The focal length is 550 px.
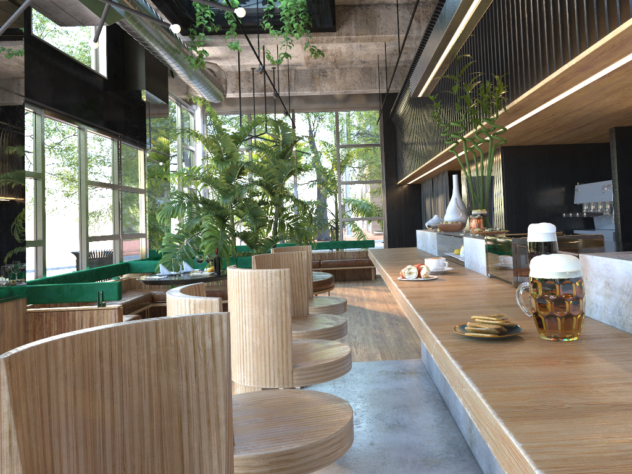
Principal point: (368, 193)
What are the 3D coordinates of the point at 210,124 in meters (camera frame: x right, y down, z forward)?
(-3.48, -1.52, 12.08)

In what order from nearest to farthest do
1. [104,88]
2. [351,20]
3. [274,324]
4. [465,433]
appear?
[274,324]
[465,433]
[104,88]
[351,20]

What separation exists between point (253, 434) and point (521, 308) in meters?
0.86

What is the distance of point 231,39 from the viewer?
793 cm

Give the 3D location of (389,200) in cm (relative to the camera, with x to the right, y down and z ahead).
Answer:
(47, 17, 1193)

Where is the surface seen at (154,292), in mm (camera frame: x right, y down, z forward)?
(-2773, 1295, 7116)

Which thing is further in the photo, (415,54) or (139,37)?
(415,54)

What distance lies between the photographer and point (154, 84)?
324 inches

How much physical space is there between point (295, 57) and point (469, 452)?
890 centimetres

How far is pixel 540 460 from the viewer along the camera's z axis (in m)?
0.57

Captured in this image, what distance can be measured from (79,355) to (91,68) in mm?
6674

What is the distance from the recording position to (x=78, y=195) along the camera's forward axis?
6638mm

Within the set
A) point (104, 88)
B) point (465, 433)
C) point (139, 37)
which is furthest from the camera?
point (104, 88)

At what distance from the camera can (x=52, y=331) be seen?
4.72 m

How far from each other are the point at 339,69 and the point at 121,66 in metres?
4.70

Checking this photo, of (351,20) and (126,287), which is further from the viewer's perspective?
(351,20)

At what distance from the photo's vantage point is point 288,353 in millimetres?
2226

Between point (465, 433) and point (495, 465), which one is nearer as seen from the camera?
point (495, 465)

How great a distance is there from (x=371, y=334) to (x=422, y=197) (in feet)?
18.8

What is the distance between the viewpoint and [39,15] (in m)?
5.80

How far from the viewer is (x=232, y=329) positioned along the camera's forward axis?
7.69 ft

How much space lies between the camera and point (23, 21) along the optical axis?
486cm

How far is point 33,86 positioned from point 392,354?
4451 mm
